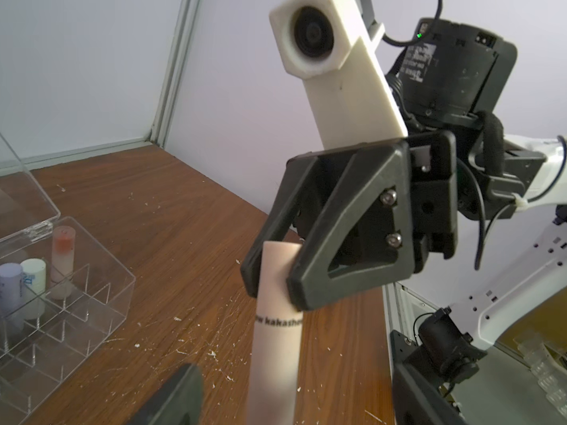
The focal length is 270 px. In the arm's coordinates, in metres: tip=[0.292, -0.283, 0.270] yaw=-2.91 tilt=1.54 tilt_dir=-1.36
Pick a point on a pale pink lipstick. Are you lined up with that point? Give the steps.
Pale pink lipstick: at (277, 355)
Going straight down, the gripper lands at: (288, 378)
Offset right in the image ≈ -0.006 m
Offset up in the image ≈ 0.005 m
Image right, in the arm's axes = (cos(yaw), sin(yaw)) = (cos(-2.91), sin(-2.91)) = (-0.973, -0.230)
Image up, in the arm's axes = (-sin(yaw), cos(yaw)) = (0.230, -0.973)
Move = offset right × image right + offset up × image up = -0.006 × (-0.973, -0.230) + 0.005 × (0.230, -0.973) = (0.007, -0.003) m
Target = tip + move = (0.292, -0.283) + (0.007, -0.003) = (0.299, -0.286) m
Distance to move = √(0.007² + (-0.003)²) = 0.008 m
Lined up (within 0.02 m)? 0.008 < 0.02, so yes
